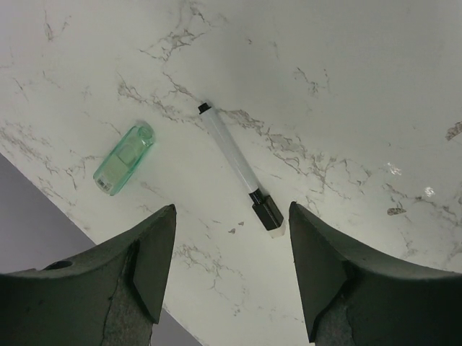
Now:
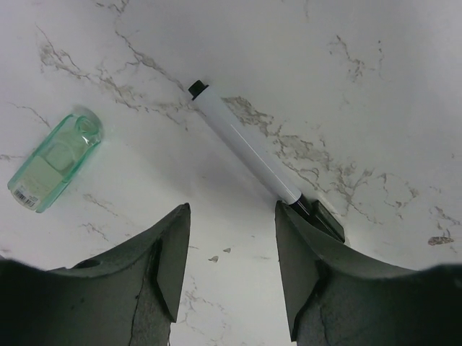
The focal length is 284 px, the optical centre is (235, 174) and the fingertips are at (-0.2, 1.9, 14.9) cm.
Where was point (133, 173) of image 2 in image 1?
[174, 165]
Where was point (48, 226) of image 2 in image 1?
[117, 207]
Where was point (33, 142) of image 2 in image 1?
[110, 146]
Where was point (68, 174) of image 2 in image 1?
[131, 167]
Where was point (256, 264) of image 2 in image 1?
[263, 234]
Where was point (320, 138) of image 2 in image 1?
[296, 135]
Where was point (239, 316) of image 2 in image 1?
[254, 281]
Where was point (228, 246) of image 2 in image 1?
[241, 220]
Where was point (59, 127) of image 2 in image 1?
[127, 135]
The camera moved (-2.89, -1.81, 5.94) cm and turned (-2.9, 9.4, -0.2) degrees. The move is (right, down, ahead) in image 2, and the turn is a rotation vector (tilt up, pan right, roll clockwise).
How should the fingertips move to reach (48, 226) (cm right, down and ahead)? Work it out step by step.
Same point in image 1: (117, 207)
Lens distortion: small
Without the rotation = (117, 207) rotated by (2.9, -9.4, 0.2) degrees = (58, 194)
Disparity in y = 194 - 226 = -32 px
Pixels from centre = 194 - 174 = 20 px
Depth = (focal length * move down - pixels from centre * move ahead) / disparity = (284 * (-1.81) - 20 * 5.94) / (-32) = (-514.04 - 118.8) / (-32) = -632.84 / (-32) = 19.8 cm
Right of the camera ~ -13.2 cm
Down from the camera ~ 3.7 cm
From the fingertips = (right, down, depth) - fingertips = (-13.2, 3.7, 19.8) - (-0.2, 1.9, 14.9) = (-13.0, 1.8, 4.9) cm
Between the fingers? no
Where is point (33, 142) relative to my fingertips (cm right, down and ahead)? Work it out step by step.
Same point in image 1: (110, 146)
Lens distortion: small, but the point shifts too little to triangulate reliably
Depth ~ 16.8 cm
Right of the camera ~ -12.1 cm
Down from the camera ~ -1.9 cm
From the fingertips = (right, down, depth) - fingertips = (-12.1, -1.9, 16.8) - (-0.2, 1.9, 14.9) = (-11.9, -3.8, 1.9) cm
Between the fingers? no
